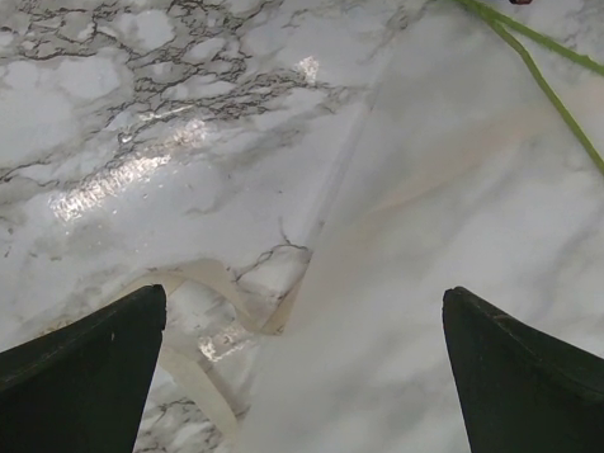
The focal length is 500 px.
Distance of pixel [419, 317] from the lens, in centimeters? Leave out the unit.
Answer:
34.2
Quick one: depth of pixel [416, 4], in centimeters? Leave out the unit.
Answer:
31.5
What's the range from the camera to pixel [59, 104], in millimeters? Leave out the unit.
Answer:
285
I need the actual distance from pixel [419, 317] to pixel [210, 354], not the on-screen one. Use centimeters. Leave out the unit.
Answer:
14.4
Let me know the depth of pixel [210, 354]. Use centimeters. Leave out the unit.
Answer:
31.8
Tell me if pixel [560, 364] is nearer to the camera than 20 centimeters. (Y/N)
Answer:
Y.
